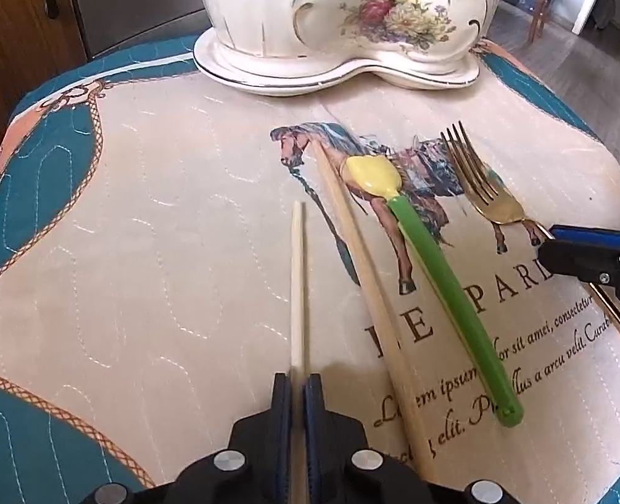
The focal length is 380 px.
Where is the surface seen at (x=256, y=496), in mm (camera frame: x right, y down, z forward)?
(-11, 49, 65)

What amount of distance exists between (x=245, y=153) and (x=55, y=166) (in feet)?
0.331

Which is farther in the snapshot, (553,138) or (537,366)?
(553,138)

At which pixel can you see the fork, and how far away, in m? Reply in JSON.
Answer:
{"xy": [477, 176], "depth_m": 0.190}

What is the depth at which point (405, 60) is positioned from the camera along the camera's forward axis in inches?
7.85

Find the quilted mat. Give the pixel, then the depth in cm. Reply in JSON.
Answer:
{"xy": [113, 236], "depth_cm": 14.6}

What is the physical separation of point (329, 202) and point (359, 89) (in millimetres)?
97

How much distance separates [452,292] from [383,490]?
0.317 ft

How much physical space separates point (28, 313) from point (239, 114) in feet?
0.467

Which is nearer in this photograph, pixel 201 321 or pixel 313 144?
pixel 201 321

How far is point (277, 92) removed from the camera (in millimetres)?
184

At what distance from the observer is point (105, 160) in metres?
0.167

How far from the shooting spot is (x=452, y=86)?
0.204 m

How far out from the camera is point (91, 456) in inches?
3.87

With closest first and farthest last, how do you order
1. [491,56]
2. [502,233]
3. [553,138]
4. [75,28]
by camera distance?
[502,233] < [553,138] < [491,56] < [75,28]

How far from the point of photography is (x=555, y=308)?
15.1cm

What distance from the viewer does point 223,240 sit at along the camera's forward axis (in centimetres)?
15.1

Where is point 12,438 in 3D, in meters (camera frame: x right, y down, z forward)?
(-0.109, 0.064, 0.094)

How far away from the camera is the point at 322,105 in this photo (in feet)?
0.668

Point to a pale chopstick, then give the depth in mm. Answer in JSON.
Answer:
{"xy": [297, 286], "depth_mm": 143}

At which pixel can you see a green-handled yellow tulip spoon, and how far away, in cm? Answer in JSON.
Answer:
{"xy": [440, 274], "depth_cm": 14.9}
